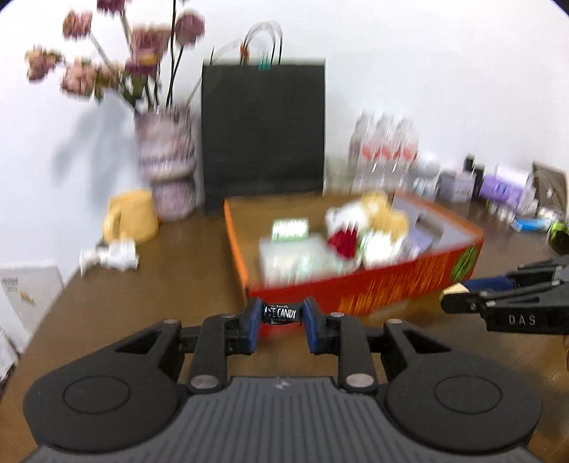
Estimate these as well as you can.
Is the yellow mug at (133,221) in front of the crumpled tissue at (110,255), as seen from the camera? No
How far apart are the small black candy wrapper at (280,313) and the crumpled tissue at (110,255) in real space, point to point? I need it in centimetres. 36.9 cm
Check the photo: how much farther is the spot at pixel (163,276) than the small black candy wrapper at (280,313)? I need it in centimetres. 21.9 cm
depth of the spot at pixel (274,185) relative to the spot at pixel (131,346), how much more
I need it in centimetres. 47.2 cm
